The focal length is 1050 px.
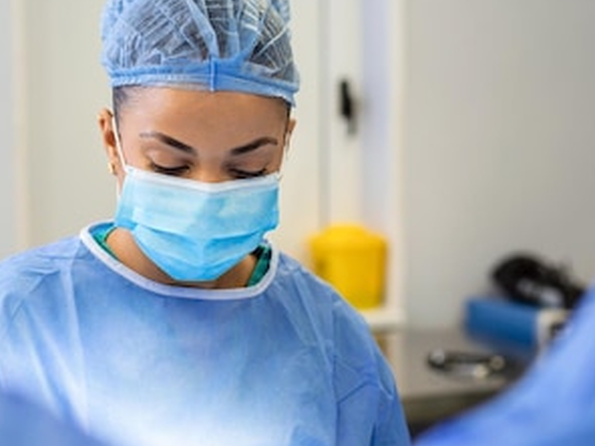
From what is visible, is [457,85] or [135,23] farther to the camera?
[457,85]

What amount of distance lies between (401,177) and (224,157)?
1645mm

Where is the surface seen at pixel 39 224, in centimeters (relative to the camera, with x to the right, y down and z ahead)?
(-59, 0, 234)

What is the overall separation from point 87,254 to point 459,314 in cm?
186

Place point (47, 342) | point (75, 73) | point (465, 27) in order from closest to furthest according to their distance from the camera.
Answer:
point (47, 342)
point (75, 73)
point (465, 27)

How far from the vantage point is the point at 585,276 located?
123 inches

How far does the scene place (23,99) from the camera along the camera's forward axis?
227 cm

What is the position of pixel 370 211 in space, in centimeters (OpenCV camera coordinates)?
(19, -3, 284)

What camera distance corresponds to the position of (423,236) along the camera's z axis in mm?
2861

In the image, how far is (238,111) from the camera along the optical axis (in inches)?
46.2

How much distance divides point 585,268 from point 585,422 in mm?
2694

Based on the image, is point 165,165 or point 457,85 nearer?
point 165,165

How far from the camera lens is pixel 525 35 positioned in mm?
2949

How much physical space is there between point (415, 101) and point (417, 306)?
1.80 feet

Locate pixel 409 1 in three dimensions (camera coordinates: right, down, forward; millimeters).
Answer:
(288, -580, 2775)

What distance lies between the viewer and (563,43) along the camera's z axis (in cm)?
300

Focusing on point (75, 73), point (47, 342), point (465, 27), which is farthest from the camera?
point (465, 27)

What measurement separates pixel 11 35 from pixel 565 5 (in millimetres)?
1563

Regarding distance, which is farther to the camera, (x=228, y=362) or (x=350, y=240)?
(x=350, y=240)

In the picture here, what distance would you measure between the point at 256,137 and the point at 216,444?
35 cm

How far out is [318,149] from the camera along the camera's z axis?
2790 millimetres

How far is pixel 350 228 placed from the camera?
274 centimetres

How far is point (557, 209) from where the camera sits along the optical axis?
3.05 metres
